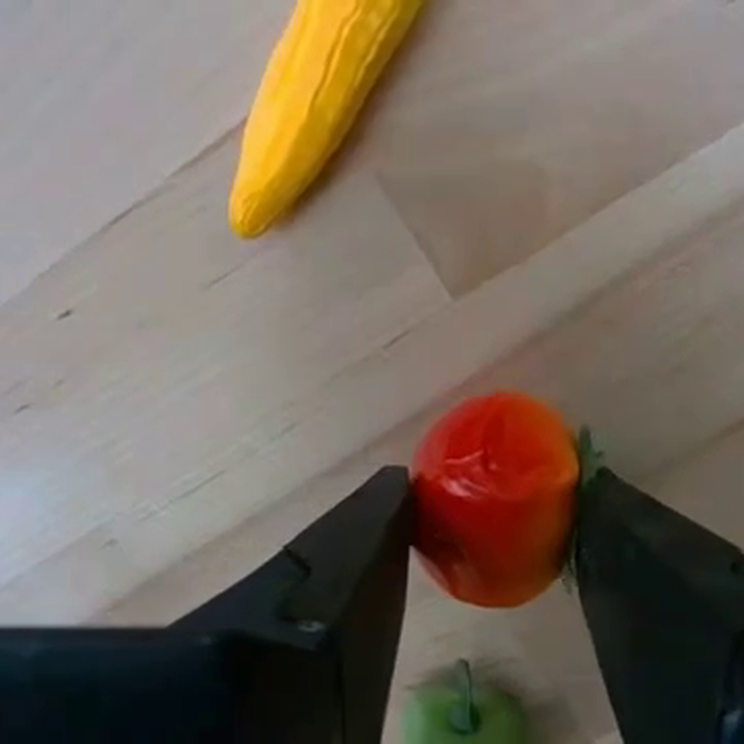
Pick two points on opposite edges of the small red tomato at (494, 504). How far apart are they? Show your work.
Actual size ≈ 3.2 cm
Endpoints: (494, 393), (494, 606)
Size in pixels = 606 − 393 = 213 px
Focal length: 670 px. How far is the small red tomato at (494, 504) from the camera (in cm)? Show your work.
Depth = focal length × actual size ÷ size in pixels = 670 × 3.2 ÷ 213 = 10.1 cm
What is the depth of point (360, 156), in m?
0.116
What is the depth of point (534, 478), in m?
0.093
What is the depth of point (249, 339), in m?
0.126
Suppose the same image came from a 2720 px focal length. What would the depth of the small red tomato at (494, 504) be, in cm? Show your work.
Depth = focal length × actual size ÷ size in pixels = 2720 × 3.2 ÷ 213 = 40.9 cm
